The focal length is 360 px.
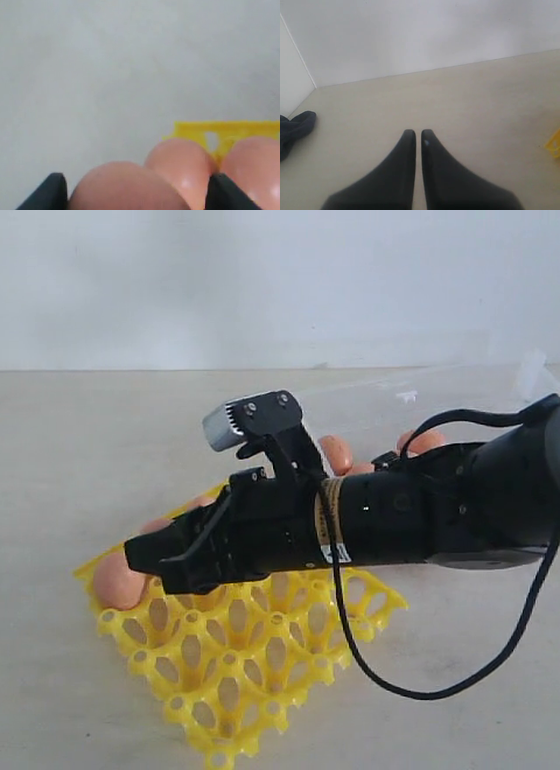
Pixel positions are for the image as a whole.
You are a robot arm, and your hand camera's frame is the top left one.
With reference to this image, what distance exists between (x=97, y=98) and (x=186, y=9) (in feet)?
0.461

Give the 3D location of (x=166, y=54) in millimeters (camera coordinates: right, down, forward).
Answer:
(26, -51, 366)

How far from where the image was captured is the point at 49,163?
1.104 feet

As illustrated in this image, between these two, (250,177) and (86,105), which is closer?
(250,177)

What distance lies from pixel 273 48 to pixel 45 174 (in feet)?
0.743

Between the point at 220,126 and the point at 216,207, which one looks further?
the point at 220,126

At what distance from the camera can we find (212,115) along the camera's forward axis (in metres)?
0.289

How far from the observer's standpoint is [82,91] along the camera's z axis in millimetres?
387

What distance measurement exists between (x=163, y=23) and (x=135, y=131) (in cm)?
14.9

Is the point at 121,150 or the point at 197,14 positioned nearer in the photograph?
the point at 121,150

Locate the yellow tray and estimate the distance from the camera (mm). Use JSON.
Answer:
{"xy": [252, 128], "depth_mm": 235}

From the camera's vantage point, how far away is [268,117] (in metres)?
0.266

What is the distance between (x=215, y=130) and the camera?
24.8 cm

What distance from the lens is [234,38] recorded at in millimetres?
338

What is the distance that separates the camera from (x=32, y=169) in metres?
0.341

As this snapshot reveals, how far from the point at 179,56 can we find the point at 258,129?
0.141 meters

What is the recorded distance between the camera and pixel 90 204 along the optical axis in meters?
0.094

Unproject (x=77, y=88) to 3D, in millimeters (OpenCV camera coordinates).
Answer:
(-68, -18, 394)
